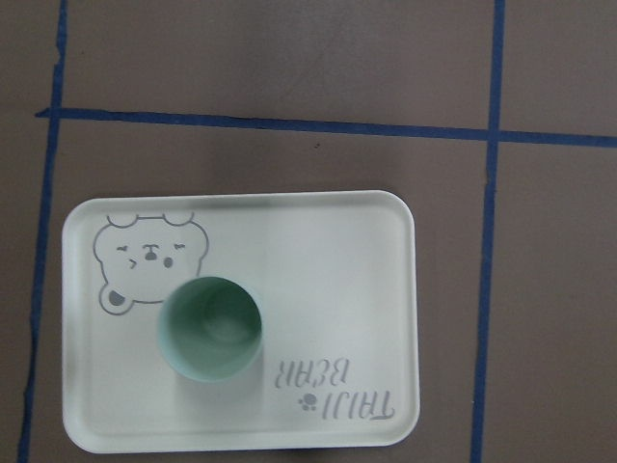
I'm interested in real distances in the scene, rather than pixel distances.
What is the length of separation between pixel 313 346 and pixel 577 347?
23.6cm

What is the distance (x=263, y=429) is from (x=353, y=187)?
22.9 centimetres

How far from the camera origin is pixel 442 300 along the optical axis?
399 millimetres

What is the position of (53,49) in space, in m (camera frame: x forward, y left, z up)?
(0.408, 0.236, 0.166)

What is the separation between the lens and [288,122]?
0.406 m

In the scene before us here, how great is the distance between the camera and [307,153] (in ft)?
1.327

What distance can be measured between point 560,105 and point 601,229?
0.387ft

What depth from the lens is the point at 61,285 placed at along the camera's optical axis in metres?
0.399

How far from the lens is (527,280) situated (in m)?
0.400

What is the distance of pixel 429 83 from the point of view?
40.8cm

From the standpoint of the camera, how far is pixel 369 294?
0.398 m

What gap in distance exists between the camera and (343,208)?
0.401 m

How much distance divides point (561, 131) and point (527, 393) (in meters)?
0.238

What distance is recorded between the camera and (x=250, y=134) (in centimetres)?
40.5

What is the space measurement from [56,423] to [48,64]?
1.066 feet

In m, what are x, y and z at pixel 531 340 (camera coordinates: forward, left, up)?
(0.398, -0.198, -0.099)

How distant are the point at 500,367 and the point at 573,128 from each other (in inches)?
8.89

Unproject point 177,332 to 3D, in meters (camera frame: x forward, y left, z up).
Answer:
(0.348, 0.103, -0.080)
